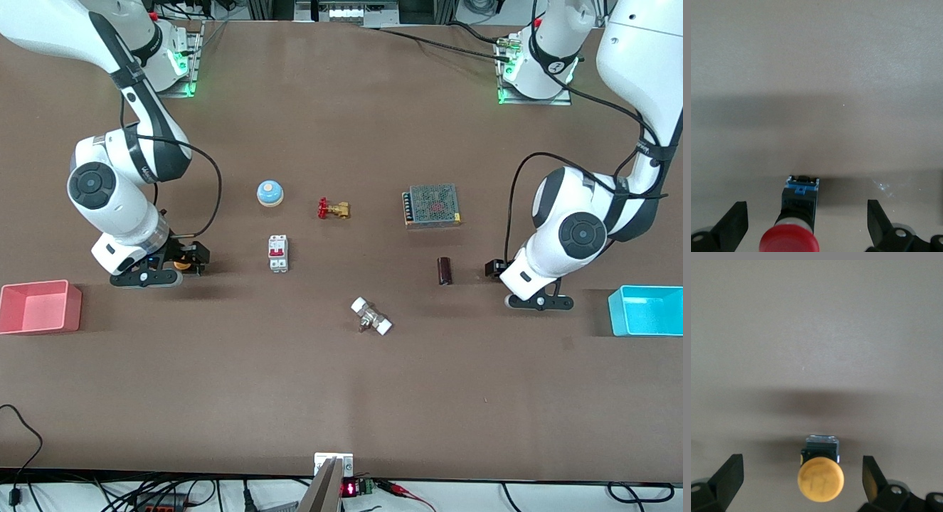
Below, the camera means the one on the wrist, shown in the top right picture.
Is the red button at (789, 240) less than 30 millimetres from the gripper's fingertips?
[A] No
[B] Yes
[A]
